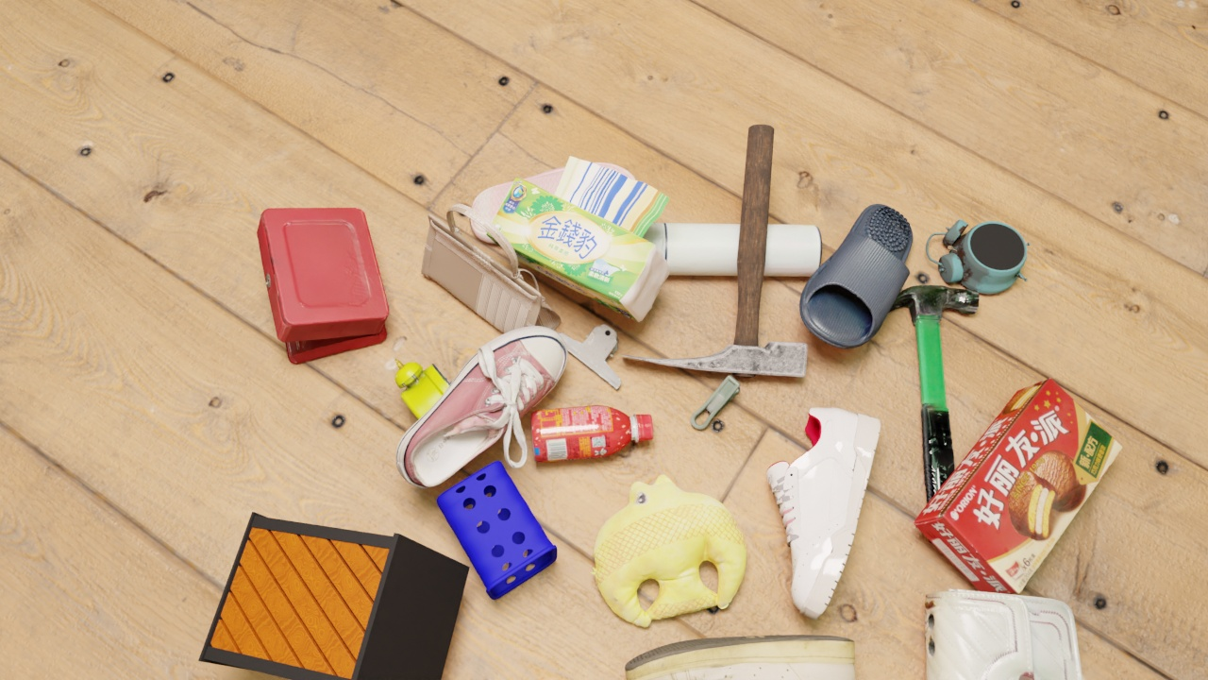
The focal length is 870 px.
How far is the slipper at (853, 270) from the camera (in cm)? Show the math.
Edge pixels: (908, 222), (817, 338)
Physical size across the line of sight ~ 17.7 cm
Size in pixels = sqrt((908 - 817)**2 + (338 - 222)**2) = 147 px
Depth = focal length * physical size / size in pixels = 870 * 17.7 / 147 = 104.8 cm
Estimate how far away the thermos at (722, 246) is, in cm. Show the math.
Edge pixels: (644, 237), (821, 240)
Physical size across the line of sight ~ 22.1 cm
Size in pixels = sqrt((821 - 644)**2 + (240 - 237)**2) = 177 px
Depth = focal length * physical size / size in pixels = 870 * 22.1 / 177 = 108.6 cm
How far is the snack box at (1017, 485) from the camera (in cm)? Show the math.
Edge pixels: (1084, 410), (957, 569)
Physical size across the line of sight ~ 22.6 cm
Size in pixels = sqrt((1084 - 957)**2 + (569 - 410)**2) = 203 px
Depth = focal length * physical size / size in pixels = 870 * 22.6 / 203 = 96.9 cm
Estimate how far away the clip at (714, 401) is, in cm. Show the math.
Edge pixels: (736, 379), (694, 428)
Physical size across the line of sight ~ 7.7 cm
Size in pixels = sqrt((736 - 694)**2 + (428 - 379)**2) = 65 px
Depth = focal length * physical size / size in pixels = 870 * 7.7 / 65 = 103.1 cm
